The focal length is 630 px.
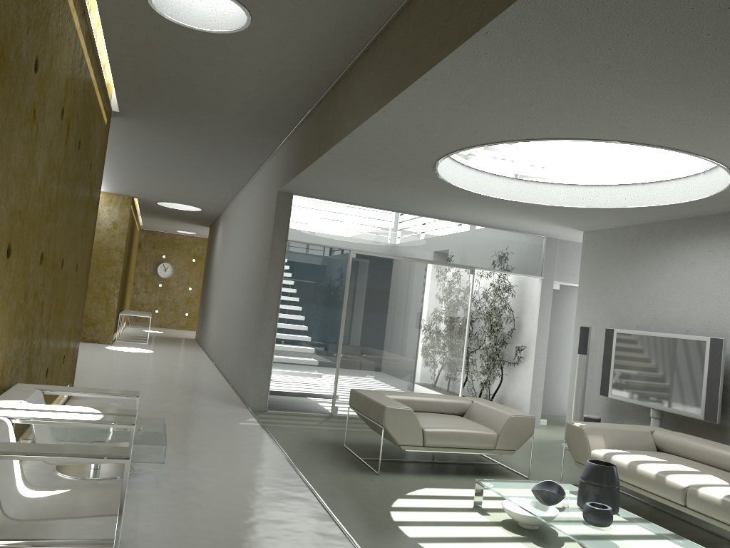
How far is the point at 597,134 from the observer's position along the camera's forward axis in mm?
4261

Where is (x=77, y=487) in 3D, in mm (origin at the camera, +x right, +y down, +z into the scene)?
(-1353, 1004, 2974)

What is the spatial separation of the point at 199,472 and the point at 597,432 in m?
3.34

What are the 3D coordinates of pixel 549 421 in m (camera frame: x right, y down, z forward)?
(2.69, 2.15, 9.22)

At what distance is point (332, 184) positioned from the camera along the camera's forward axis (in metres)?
7.02

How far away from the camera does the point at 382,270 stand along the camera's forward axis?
26.9 feet

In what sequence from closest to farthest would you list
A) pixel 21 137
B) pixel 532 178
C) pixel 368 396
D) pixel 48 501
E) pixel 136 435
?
pixel 48 501 < pixel 21 137 < pixel 136 435 < pixel 368 396 < pixel 532 178

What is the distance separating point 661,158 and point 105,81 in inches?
214

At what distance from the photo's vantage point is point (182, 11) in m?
4.66

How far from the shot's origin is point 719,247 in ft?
20.4

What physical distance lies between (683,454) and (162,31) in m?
5.45

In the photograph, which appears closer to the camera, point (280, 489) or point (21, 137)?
point (21, 137)

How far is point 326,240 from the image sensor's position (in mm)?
8029

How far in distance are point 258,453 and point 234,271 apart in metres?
5.94

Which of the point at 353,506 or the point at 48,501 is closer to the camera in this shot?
the point at 48,501

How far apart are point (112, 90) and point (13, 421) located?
5226mm

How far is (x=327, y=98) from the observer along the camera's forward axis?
5.83m

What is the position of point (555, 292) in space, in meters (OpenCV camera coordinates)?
(2.81, 0.28, 9.30)

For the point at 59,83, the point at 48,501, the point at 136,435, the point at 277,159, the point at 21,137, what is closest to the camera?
the point at 48,501

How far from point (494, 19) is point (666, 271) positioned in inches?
194

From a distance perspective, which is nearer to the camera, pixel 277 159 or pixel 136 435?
pixel 136 435

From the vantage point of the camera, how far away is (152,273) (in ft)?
71.1

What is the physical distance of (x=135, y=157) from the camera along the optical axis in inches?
383
